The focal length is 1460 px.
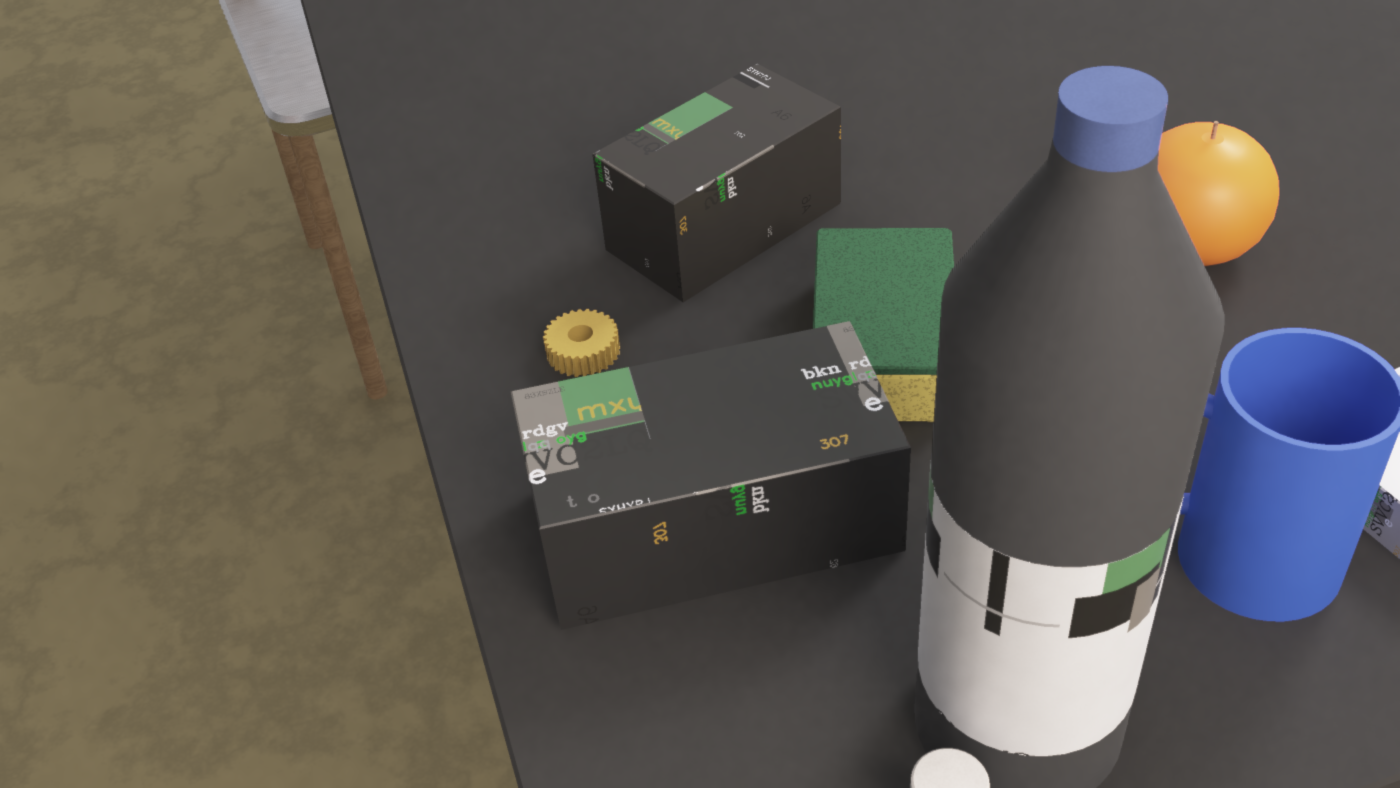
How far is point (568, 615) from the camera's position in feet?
2.197

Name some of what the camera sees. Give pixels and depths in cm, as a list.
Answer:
- bottle [1062,446]: 45.0 cm
- sponge [888,304]: 76.7 cm

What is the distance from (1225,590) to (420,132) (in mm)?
600

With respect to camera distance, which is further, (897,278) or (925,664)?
(897,278)

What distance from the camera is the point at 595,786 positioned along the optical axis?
0.616 metres

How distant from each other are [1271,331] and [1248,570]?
10.5 cm

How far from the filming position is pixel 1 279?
7.472 feet

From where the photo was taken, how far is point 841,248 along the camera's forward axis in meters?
0.803

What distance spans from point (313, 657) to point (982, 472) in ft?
4.525

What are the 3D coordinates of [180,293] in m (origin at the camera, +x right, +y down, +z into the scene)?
(-0.792, -0.153, 2.223)

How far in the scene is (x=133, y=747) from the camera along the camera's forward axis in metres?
1.637

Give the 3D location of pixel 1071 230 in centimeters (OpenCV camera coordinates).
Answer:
(10.8, -4.7, 42.4)

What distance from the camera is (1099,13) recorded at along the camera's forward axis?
3.412 feet

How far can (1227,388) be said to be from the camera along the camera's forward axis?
0.606m

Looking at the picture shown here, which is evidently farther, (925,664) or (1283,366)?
(1283,366)

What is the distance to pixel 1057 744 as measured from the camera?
0.563 meters

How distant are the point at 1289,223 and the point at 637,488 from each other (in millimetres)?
455

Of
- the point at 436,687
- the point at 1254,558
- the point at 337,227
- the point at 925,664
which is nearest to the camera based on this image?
the point at 925,664
